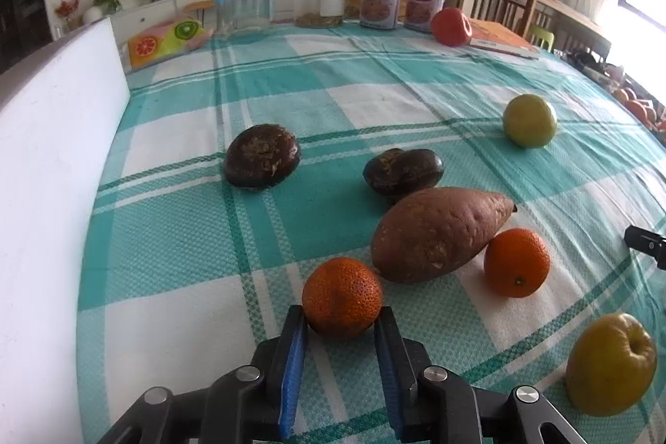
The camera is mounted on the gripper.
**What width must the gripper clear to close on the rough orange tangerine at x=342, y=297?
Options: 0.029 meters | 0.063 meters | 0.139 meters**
0.029 meters

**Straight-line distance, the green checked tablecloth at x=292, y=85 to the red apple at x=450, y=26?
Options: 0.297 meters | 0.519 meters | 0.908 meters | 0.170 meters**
0.297 meters

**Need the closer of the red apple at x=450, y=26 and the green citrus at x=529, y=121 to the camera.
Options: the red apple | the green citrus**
the green citrus

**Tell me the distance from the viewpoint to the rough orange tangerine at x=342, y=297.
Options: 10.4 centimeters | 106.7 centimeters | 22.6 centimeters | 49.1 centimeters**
10.4 centimeters

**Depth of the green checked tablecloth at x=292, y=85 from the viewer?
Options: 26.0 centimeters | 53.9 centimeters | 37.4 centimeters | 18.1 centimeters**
26.0 centimeters

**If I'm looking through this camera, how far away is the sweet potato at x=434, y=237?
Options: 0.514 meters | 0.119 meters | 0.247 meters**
0.119 meters

